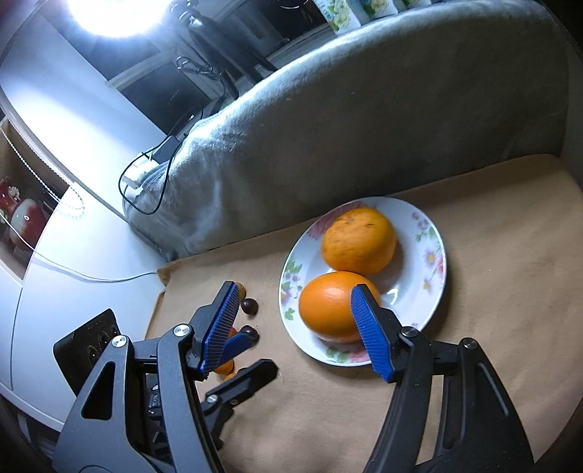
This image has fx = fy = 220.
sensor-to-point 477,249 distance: 0.16 m
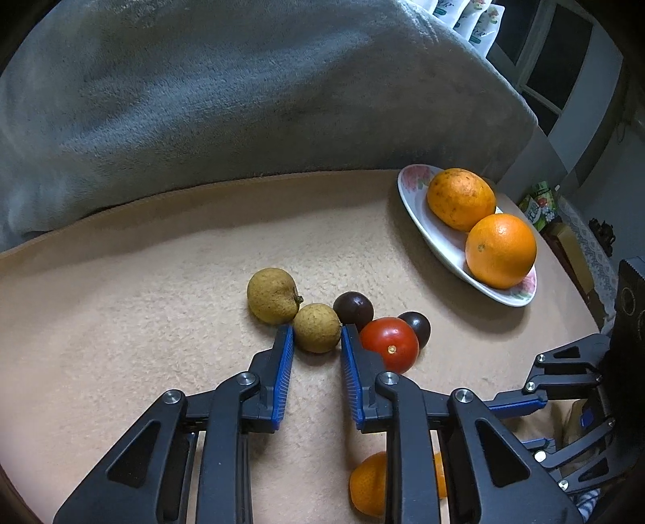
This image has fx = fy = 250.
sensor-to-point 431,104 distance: 0.18 m
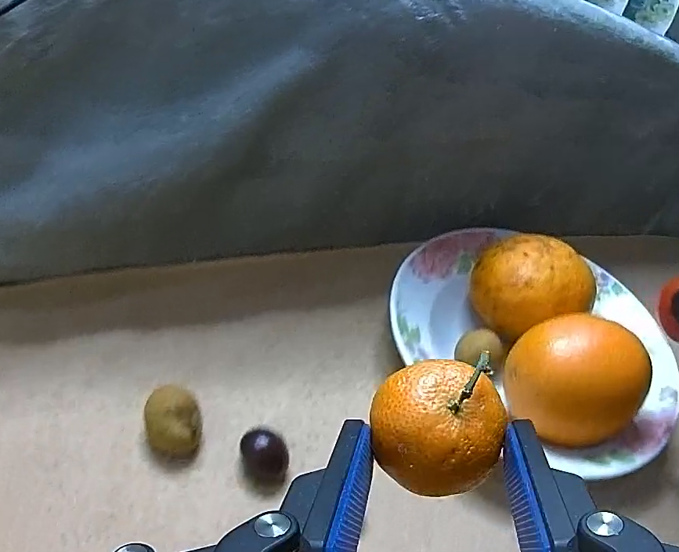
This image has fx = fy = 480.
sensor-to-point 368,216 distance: 0.27 m
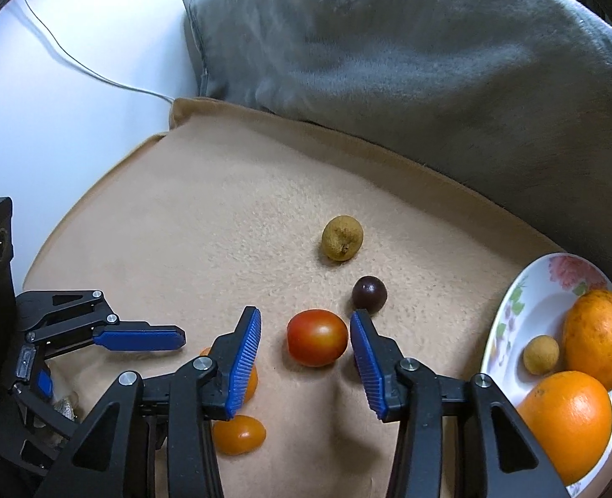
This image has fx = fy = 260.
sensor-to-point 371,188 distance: 0.20 m
